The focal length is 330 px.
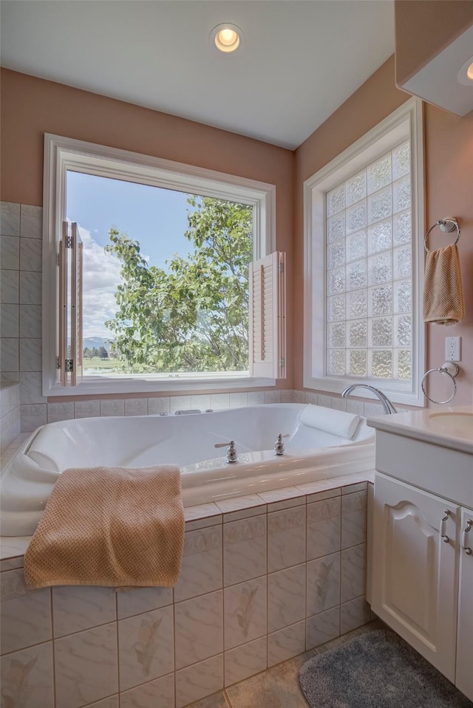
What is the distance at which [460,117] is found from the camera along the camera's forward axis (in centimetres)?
148

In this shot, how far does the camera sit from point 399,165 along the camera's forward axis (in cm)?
194

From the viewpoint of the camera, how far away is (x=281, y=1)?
5.10 feet

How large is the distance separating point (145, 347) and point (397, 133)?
205cm

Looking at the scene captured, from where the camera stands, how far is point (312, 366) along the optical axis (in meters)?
2.52

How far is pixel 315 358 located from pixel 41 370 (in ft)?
6.12

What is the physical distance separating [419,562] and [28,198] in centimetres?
261

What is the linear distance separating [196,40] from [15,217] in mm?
1402

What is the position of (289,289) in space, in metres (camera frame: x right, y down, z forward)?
(0.44, -0.53, 2.73)

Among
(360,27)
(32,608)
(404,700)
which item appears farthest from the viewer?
(360,27)

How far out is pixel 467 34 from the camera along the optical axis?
1.13 metres

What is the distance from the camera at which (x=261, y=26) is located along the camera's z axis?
1679 millimetres

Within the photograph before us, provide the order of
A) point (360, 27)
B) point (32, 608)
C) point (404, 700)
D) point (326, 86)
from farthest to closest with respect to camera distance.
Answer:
point (326, 86)
point (360, 27)
point (404, 700)
point (32, 608)

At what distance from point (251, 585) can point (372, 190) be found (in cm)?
225

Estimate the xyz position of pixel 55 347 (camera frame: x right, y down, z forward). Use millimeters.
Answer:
(-1106, -41, 2012)

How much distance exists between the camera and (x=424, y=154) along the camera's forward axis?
1.64 meters

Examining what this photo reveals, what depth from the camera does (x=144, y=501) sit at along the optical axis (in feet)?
3.34

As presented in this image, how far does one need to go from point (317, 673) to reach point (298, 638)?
103 mm

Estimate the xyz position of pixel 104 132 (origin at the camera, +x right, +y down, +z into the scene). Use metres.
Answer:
(-0.85, -1.44, 2.14)

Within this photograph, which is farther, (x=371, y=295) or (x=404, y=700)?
(x=371, y=295)

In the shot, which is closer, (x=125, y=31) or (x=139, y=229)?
(x=125, y=31)

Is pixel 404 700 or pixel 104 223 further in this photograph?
pixel 104 223

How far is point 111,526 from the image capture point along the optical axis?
92cm
